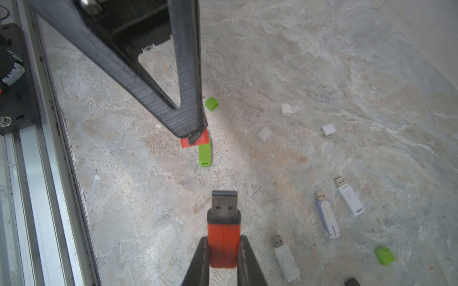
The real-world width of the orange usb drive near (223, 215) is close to 1.6 centimeters.
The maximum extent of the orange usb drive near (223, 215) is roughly 4.0 centimeters.
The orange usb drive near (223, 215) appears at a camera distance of 8.2 centimeters.
